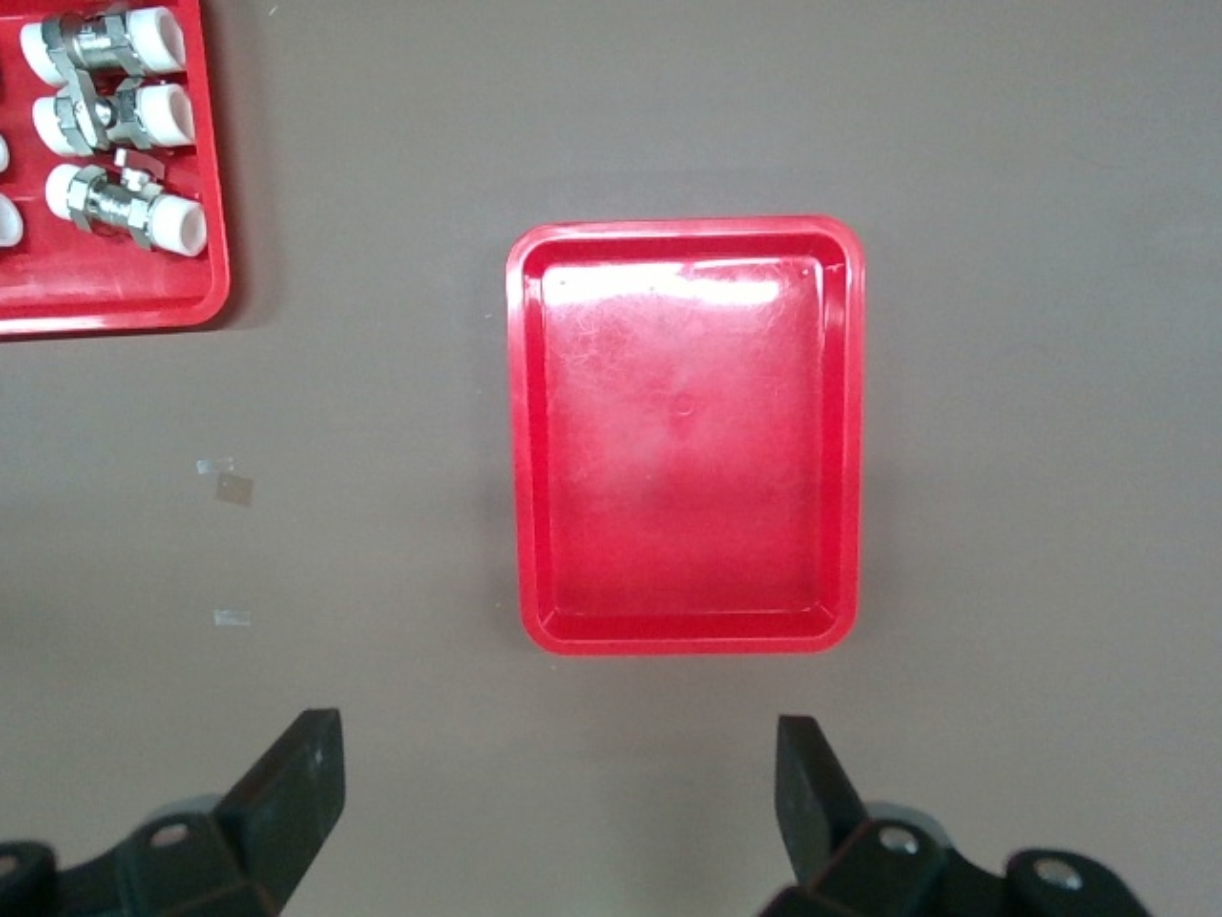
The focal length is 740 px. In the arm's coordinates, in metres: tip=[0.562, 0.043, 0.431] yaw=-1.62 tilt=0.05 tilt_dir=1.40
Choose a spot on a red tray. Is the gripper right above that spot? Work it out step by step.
Red tray: pixel (684, 352)
Where the gripper would land: (624, 476)
Error right in the image ≈ 0.048 m
Error up in the image ≈ 0.096 m
Image right, in the arm's axes = (cos(yaw), sin(yaw)) = (cos(-1.62), sin(-1.62)) = (-0.049, -0.999)
Image up, in the arm's axes = (-sin(yaw), cos(yaw)) = (0.999, -0.049)
Move = error right · image right + error up · image up = 0.048 · (-0.049, -0.999) + 0.096 · (0.999, -0.049) = (0.094, -0.053) m
Goal = tip + move = (0.562, 0.043) + (0.094, -0.053) = (0.656, -0.010) m
Length of the move = √(0.094² + (-0.053)²) = 0.108 m
Lined up (within 0.02 m)? 0.108 ≥ 0.02, so no
